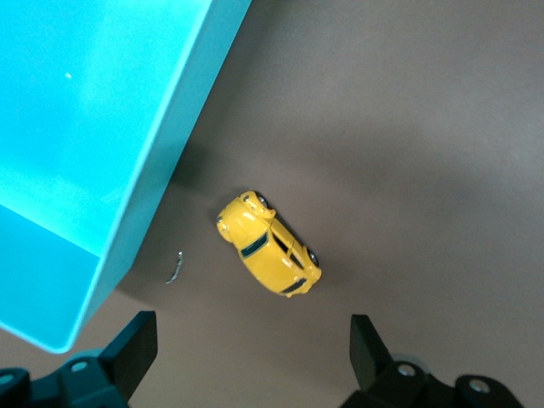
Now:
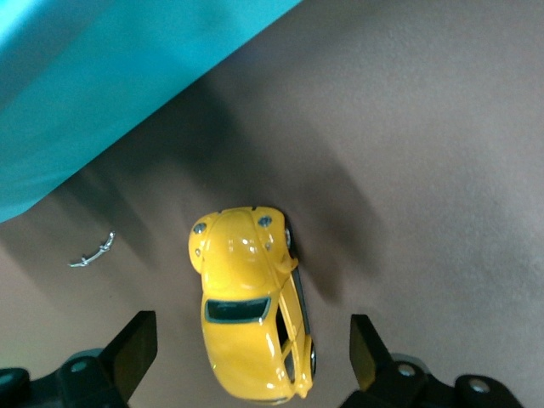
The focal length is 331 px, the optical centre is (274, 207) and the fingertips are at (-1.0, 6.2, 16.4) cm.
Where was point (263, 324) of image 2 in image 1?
[270, 244]
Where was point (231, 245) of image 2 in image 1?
[238, 219]
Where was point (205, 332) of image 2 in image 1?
[246, 264]
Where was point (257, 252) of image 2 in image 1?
[251, 215]
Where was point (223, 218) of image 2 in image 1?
[227, 209]
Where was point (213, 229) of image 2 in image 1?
[225, 216]
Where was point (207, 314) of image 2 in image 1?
[242, 256]
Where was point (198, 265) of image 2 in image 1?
[227, 237]
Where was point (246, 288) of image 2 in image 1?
[254, 234]
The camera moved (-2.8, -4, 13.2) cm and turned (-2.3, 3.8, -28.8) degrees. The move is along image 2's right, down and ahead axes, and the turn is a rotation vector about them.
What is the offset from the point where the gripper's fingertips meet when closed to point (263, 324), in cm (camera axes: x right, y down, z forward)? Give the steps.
Same point in image 1: (270, 244)
Lens distortion: small
Without the rotation = (270, 244) rotated by (2.3, -3.8, 28.8) degrees = (235, 219)
Disparity in y = 219 - 324 = -105 px
Pixels from centre = 219 - 207 = 12 px
Depth = (focal length * move down - pixels from centre * move ahead) / disparity = (331 * (-4) - 12 * 13.2) / (-105) = (-1324 - 158.4) / (-105) = -1482.4 / (-105) = 14.1 cm
Right of the camera = (x - centre x) * depth / focal length = (263 - 274) * 14.1 / 331 = -0.5 cm
Down from the camera = (y - centre y) * depth / focal length = (324 - 207) * 14.1 / 331 = 5.0 cm
From the fingertips = (right, down, depth) - fingertips = (-0.5, 5.0, 14.1) - (-1.0, 6.2, 16.4) = (0.5, -1.2, -2.3) cm
Between the fingers? maybe
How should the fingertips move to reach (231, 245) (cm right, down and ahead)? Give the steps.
Same point in image 1: (238, 219)
Lens distortion: small
Without the rotation = (238, 219) rotated by (2.3, -3.8, 28.8) degrees = (218, 182)
Disparity in y = 182 - 245 = -63 px
Pixels from centre = 182 - 207 = -25 px
Depth = (focal length * move down - pixels from centre * move ahead) / disparity = (331 * (-4) - (-25) * 13.2) / (-63) = (-1324 - (-330)) / (-63) = -994 / (-63) = 15.8 cm
Right of the camera = (x - centre x) * depth / focal length = (231 - 274) * 15.8 / 331 = -2.1 cm
Down from the camera = (y - centre y) * depth / focal length = (245 - 207) * 15.8 / 331 = 1.8 cm
From the fingertips = (right, down, depth) - fingertips = (-2.1, 1.8, 15.8) - (-1.0, 6.2, 16.4) = (-1.1, -4.4, -0.6) cm
Between the fingers? no
